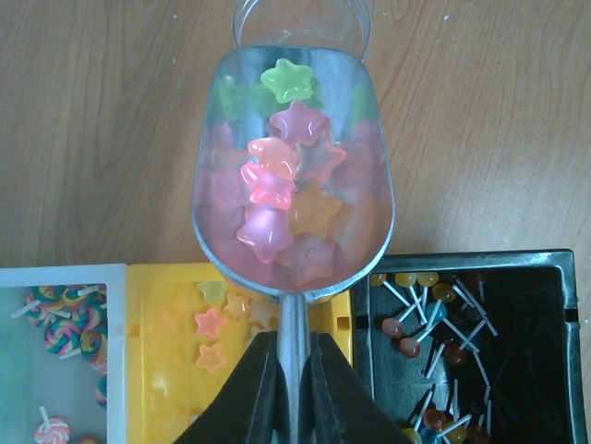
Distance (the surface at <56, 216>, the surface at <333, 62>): 24.6 centimetres
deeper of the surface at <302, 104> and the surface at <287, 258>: the surface at <302, 104>
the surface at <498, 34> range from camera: 27.7 centimetres
